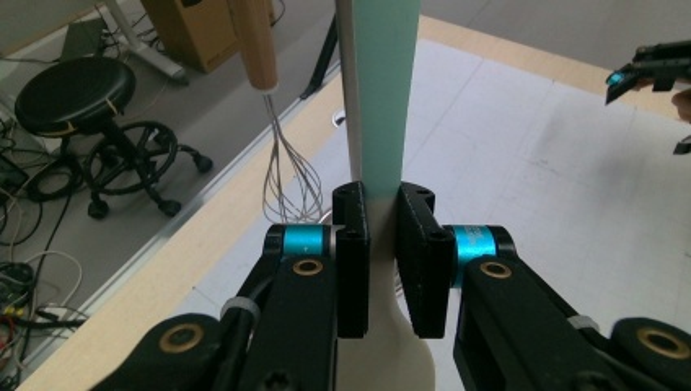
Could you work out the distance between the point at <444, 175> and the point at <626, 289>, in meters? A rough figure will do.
0.25 meters
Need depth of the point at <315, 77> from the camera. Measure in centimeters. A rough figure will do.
154 centimeters
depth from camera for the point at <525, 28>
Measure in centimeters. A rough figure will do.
171 centimeters
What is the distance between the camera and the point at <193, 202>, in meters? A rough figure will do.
1.24 meters
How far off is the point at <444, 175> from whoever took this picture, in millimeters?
503 millimeters
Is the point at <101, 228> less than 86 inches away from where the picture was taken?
yep
